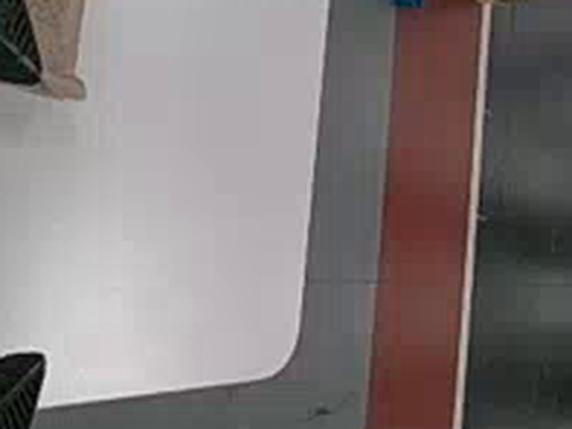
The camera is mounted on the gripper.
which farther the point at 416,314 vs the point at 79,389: The point at 416,314.
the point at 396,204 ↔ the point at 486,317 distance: 4 ft.
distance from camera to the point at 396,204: 8 ft.
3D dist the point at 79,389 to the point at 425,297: 8 ft.
